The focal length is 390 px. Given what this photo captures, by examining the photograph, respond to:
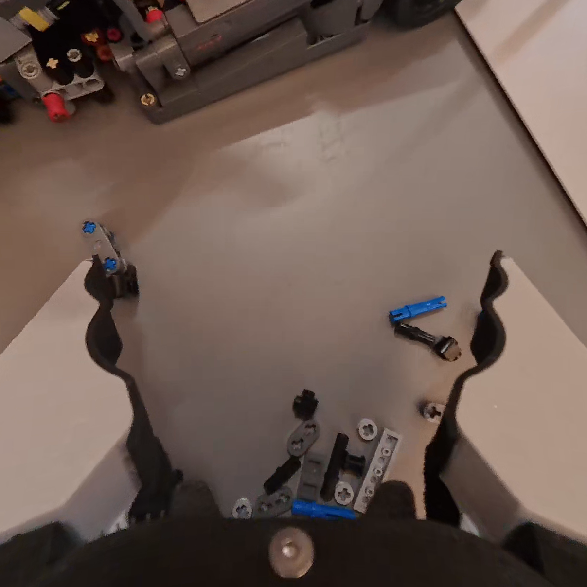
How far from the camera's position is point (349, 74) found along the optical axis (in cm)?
17.2

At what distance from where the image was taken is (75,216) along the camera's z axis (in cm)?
16.2

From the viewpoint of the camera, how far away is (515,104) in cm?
17.0

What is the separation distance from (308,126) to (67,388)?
0.140 metres

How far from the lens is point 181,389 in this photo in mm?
158

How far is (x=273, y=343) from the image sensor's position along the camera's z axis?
16.1 centimetres

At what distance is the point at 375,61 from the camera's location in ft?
0.567

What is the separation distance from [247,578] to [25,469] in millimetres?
40

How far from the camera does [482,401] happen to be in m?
0.075

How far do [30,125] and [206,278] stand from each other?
9.9 cm

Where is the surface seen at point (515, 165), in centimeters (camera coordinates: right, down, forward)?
(9.9, -5.8, 17.1)

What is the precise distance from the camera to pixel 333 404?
160 mm

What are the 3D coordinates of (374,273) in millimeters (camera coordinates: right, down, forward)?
(35, -9, 165)

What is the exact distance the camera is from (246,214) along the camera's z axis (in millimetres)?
165

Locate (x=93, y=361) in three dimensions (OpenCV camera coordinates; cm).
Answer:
(-4.1, 1.4, 8.2)

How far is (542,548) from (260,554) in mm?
39
